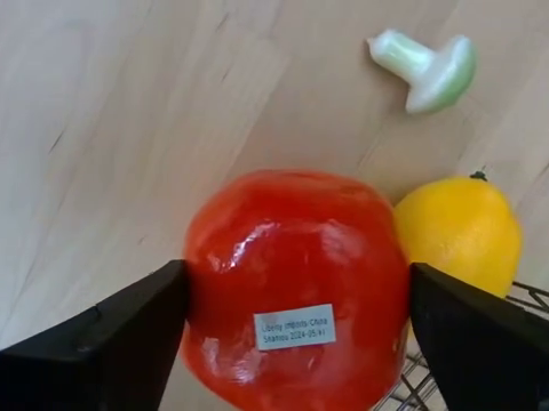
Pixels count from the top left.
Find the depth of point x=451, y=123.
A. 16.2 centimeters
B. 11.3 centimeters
A

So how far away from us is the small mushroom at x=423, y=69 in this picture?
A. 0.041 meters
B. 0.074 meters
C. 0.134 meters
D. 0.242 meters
C

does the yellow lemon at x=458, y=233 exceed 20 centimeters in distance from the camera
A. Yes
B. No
B

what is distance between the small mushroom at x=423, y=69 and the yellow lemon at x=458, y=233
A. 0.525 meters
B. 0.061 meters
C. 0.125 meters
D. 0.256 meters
B

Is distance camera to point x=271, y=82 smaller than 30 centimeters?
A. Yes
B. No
A

